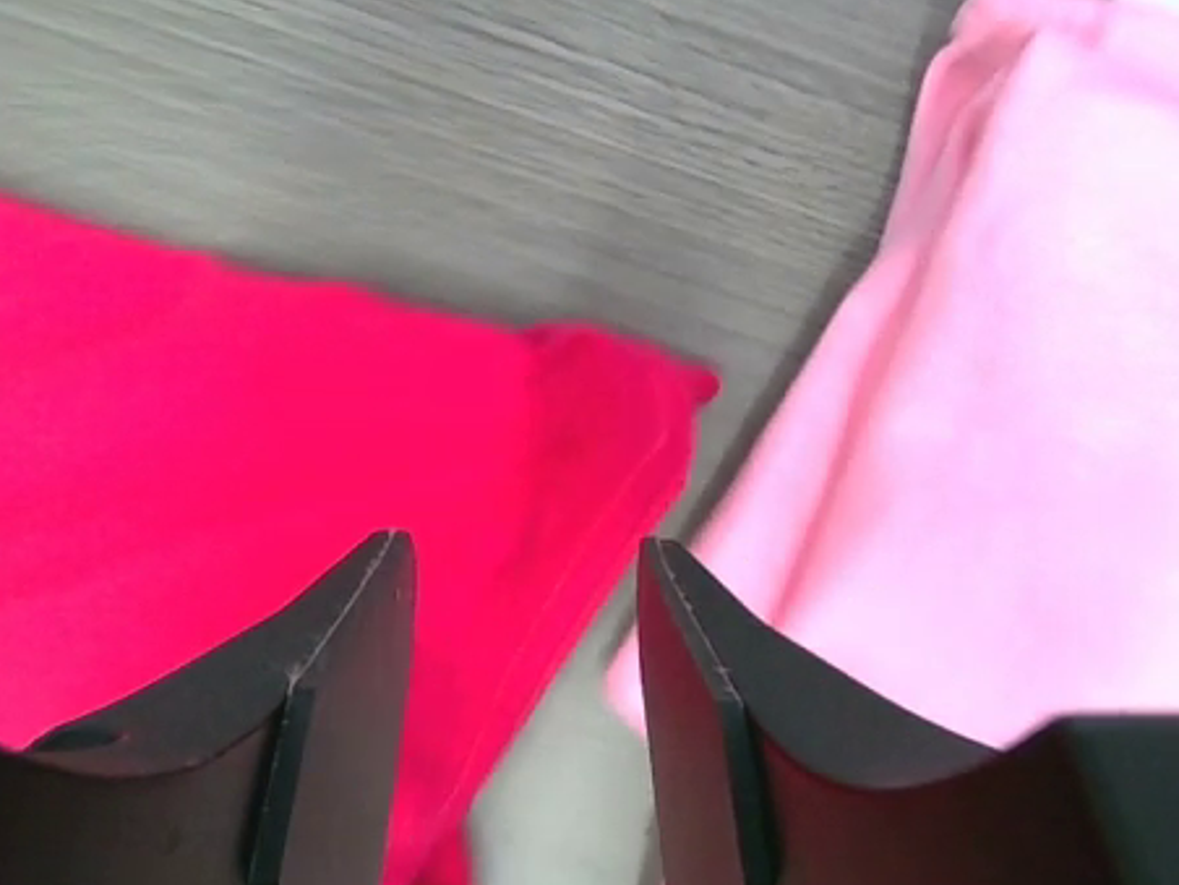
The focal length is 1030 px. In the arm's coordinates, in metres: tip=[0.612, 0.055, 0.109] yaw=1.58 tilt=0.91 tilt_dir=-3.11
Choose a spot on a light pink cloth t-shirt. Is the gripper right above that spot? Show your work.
Light pink cloth t-shirt: pixel (1052, 479)
Where the gripper would land: (532, 532)
Error right in the image ≈ 0.104 m
Error up in the image ≈ 0.013 m
Image right, in the arm's axes = (cos(yaw), sin(yaw)) = (cos(1.58), sin(1.58)) = (-0.009, 1.000)
Image up, in the arm's axes = (-sin(yaw), cos(yaw)) = (-1.000, -0.009)
Move = error right · image right + error up · image up = 0.104 · (-0.009, 1.000) + 0.013 · (-1.000, -0.009) = (-0.014, 0.104) m
Goal = tip + move = (0.612, 0.055) + (-0.014, 0.104) = (0.598, 0.159) m
Length of the move = √((-0.014)² + 0.104²) = 0.105 m
Lined up (within 0.02 m)? 0.105 ≥ 0.02, so no
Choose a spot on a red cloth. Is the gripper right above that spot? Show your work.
Red cloth: pixel (22, 450)
Where the gripper would land: (532, 532)
Error right in the image ≈ -0.119 m
Error up in the image ≈ 0.017 m
Image right, in the arm's axes = (cos(yaw), sin(yaw)) = (cos(1.58), sin(1.58)) = (-0.009, 1.000)
Image up, in the arm's axes = (-sin(yaw), cos(yaw)) = (-1.000, -0.009)
Move = error right · image right + error up · image up = -0.119 · (-0.009, 1.000) + 0.017 · (-1.000, -0.009) = (-0.016, -0.119) m
Goal = tip + move = (0.612, 0.055) + (-0.016, -0.119) = (0.596, -0.064) m
Length of the move = √((-0.016)² + (-0.119)²) = 0.120 m
Lined up (within 0.02 m)? 0.120 ≥ 0.02, so no
